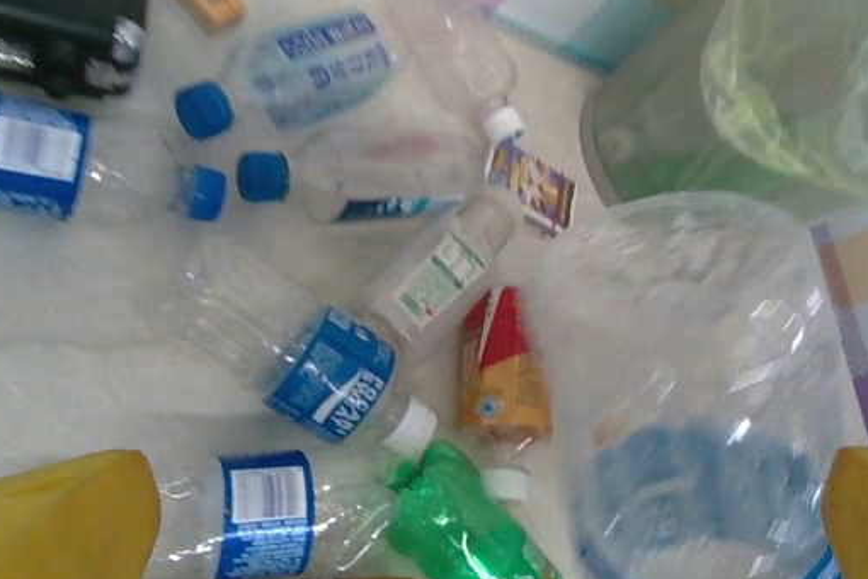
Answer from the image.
<question>To decrease the gap between the white cap located at (416, 428) and the blue-capped bottle located at (22, 155) by moving only the white cap located at (416, 428), do I sweep it left or right in the image?</question>
<answer>left</answer>
<question>Taking x as the pixel column, increasing rightward, which object would argmax over x return: the blue-capped bottle located at (22, 155) or the white cap located at (416, 428)?</question>
<answer>the white cap</answer>
